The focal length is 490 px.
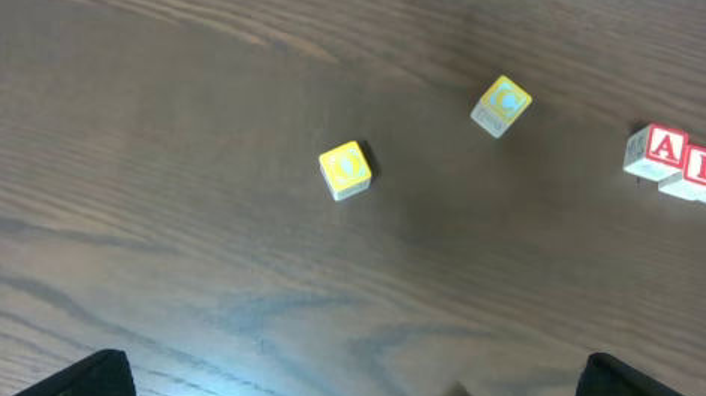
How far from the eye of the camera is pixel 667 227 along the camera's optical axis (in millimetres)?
376

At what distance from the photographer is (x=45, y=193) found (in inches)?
14.43

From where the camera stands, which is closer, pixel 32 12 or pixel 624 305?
pixel 624 305

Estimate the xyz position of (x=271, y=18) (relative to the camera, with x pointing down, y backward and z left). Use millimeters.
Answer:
(-150, -409, 69)

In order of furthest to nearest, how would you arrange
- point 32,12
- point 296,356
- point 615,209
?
point 32,12
point 615,209
point 296,356

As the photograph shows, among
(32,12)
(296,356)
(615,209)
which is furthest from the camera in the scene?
(32,12)

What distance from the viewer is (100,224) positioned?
1.188 feet

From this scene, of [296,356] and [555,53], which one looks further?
[555,53]

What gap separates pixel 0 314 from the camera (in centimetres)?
34.4

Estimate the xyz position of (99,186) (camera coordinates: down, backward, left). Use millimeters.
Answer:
(-9, -369, 194)

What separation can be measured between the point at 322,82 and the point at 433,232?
5.88 inches

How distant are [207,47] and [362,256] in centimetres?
21.4

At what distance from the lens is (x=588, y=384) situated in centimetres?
9.1

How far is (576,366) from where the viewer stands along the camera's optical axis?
0.348 meters

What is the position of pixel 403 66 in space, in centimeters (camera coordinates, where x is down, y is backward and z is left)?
(-10.8, -40.2, -4.1)

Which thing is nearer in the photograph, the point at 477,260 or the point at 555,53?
the point at 477,260

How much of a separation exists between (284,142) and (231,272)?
10.8 centimetres

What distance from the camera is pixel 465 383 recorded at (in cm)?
34.3

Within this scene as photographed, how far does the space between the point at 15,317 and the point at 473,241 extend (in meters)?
0.339

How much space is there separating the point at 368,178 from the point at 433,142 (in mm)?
71

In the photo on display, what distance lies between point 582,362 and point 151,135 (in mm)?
367

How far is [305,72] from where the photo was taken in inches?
15.67

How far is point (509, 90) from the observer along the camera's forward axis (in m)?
0.366
